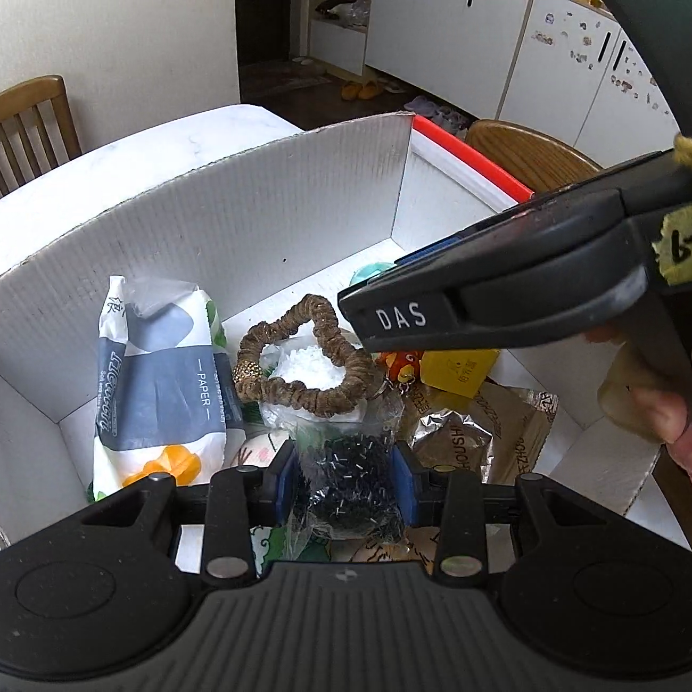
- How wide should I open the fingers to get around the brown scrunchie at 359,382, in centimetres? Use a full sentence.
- The brown scrunchie at 359,382 is roughly 5.4 centimetres across.
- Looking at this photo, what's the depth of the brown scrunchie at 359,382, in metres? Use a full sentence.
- The depth of the brown scrunchie at 359,382 is 0.159 metres.
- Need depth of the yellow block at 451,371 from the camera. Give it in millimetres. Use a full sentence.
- The z-distance from the camera to the yellow block at 451,371 is 189 millimetres.
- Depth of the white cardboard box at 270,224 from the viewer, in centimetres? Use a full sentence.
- The white cardboard box at 270,224 appears at a camera distance of 21.5 centimetres.
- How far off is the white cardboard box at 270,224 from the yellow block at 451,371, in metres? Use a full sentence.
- The estimated distance from the white cardboard box at 270,224 to the yellow block at 451,371 is 0.127 metres.
